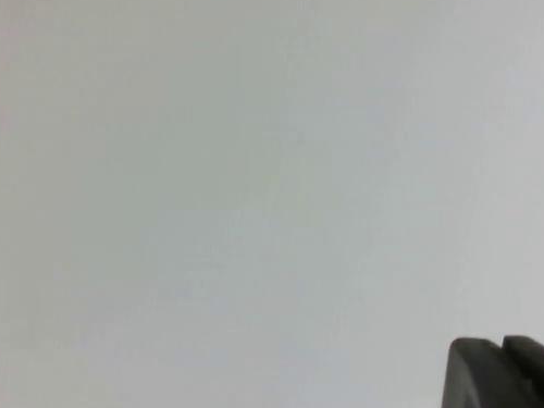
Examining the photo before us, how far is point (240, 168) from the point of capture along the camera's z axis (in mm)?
336

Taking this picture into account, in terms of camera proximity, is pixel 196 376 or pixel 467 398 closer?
pixel 467 398

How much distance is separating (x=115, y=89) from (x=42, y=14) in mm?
51

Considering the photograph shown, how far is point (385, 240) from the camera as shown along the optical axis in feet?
1.122

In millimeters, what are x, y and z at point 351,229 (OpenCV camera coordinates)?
(41, 13, 341)

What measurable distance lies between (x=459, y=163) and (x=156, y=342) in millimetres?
182

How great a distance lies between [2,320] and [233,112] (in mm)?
161

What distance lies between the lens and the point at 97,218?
336mm

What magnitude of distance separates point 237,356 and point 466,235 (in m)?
0.134

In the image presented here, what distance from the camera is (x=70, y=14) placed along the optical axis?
1.078ft

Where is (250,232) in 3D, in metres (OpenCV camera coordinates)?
(-0.011, 0.015, 0.339)

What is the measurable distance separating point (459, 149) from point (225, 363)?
0.163 metres

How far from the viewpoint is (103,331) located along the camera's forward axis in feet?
1.112

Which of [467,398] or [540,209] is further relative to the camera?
[540,209]

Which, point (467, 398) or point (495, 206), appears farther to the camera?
point (495, 206)

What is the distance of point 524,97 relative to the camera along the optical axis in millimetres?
341

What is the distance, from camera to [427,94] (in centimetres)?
33.9

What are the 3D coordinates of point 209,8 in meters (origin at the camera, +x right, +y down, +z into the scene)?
(-0.031, -0.098, 0.330)

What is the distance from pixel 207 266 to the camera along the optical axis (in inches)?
13.35

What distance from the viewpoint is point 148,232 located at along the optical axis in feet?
1.105

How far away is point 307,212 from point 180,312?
0.084m
